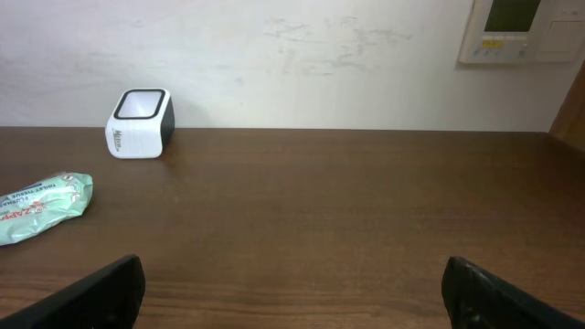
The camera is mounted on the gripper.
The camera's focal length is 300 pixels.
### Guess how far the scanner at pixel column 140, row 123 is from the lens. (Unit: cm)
48.7 cm.

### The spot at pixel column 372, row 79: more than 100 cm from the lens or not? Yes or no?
No.

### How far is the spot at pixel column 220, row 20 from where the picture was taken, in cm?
54.2 cm.

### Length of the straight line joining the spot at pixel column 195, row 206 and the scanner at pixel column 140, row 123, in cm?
19.4 cm.

